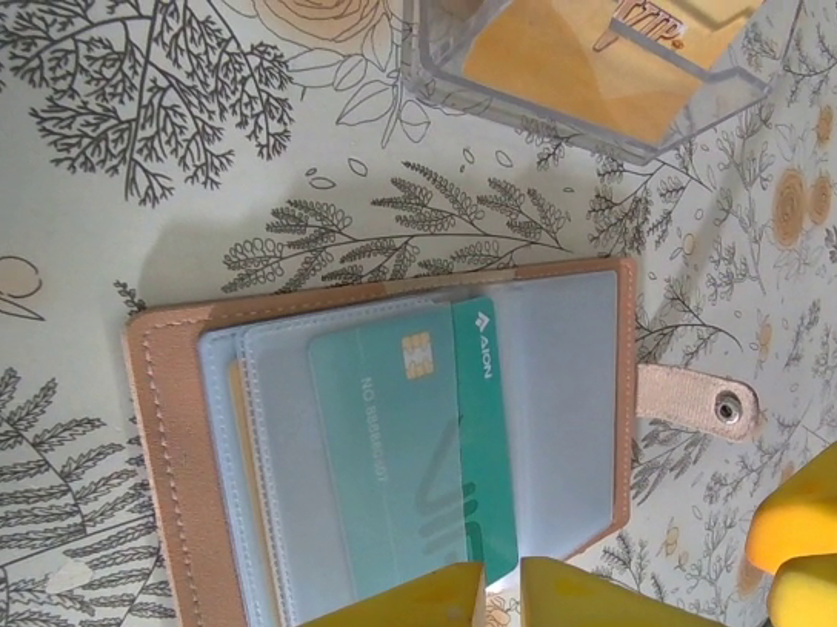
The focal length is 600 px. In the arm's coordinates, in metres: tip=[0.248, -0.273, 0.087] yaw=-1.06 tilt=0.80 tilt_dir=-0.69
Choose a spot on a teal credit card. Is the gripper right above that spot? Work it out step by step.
Teal credit card: pixel (411, 446)
Going straight down, the gripper lands at: (318, 487)
Error right in the image ≈ 0.025 m
Error up in the image ≈ 0.004 m
Image right, in the arm's axes = (cos(yaw), sin(yaw)) = (cos(-1.06), sin(-1.06)) = (0.489, -0.872)
Image up, in the arm's axes = (-sin(yaw), cos(yaw)) = (0.872, 0.489)
Move = error right × image right + error up × image up = 0.025 × (0.489, -0.872) + 0.004 × (0.872, 0.489) = (0.016, -0.020) m
New position = tip + move = (0.248, -0.273) + (0.016, -0.020) = (0.264, -0.293) m
Distance to move = √(0.016² + (-0.020)²) = 0.026 m
Lined up (within 0.02 m)? 0.026 ≥ 0.02, so no
